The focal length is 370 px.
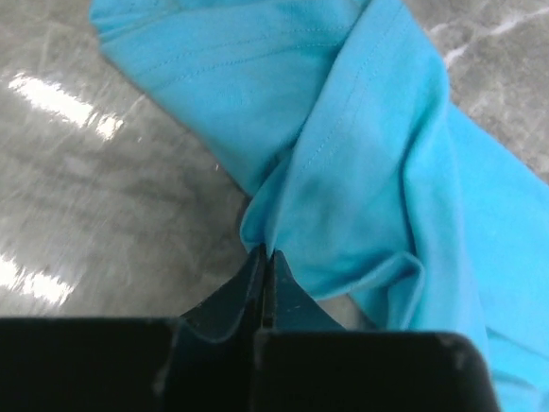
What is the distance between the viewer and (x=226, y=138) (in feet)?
0.46

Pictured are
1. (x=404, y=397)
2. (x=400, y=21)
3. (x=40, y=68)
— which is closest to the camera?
(x=404, y=397)

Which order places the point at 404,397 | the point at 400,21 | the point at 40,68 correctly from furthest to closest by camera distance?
the point at 400,21, the point at 40,68, the point at 404,397

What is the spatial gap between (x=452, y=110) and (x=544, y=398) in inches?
8.19

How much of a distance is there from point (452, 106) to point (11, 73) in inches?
7.25

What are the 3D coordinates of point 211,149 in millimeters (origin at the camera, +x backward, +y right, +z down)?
(-147, -25, -22)

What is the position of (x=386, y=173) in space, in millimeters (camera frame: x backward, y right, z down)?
(-162, 50, -14)

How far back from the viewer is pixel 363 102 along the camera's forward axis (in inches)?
5.92

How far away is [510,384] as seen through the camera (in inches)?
8.74

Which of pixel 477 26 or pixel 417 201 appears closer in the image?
pixel 417 201

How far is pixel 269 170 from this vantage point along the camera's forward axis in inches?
5.81

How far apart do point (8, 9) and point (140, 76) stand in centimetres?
4.4

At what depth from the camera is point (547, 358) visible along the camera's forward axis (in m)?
0.23

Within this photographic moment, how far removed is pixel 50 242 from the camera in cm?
13.4

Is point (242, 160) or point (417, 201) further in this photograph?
point (417, 201)

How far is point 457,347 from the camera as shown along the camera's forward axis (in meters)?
0.03

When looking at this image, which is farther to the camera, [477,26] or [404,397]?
[477,26]

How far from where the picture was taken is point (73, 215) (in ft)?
0.44

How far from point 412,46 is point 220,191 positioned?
10.0 cm

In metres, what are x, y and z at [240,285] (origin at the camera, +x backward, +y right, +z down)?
(-0.102, -0.009, 0.022)

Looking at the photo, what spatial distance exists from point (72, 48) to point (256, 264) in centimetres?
9.8

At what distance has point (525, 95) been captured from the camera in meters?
0.21

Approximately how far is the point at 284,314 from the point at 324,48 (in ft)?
0.37
